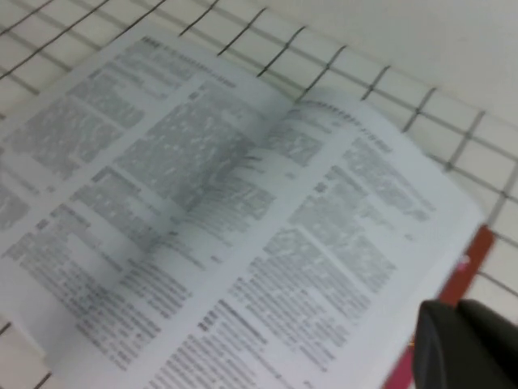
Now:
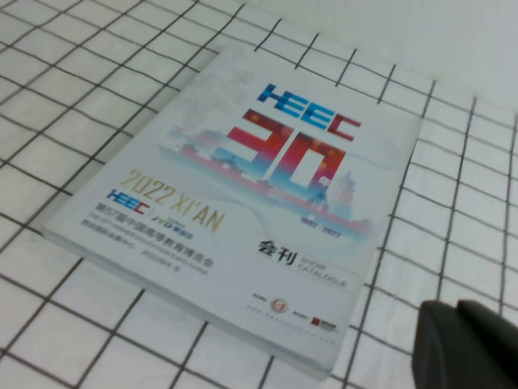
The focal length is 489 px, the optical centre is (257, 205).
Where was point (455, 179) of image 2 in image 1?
out of view
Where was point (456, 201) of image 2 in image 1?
out of view
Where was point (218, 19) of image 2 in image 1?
[312, 70]
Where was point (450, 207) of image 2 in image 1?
out of view
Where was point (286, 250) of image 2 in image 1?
out of view
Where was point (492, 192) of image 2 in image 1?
out of view
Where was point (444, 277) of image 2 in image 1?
out of view
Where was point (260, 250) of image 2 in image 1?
out of view
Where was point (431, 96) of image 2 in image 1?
out of view
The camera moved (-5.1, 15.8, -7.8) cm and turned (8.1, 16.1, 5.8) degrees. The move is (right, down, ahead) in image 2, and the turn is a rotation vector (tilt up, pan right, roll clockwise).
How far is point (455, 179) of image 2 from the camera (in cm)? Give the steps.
Same point in image 1: out of view, so can't triangulate
Estimated depth ≈ 47.9 cm
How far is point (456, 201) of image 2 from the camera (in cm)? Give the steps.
Same point in image 1: out of view, so can't triangulate
Estimated depth ≈ 45.9 cm
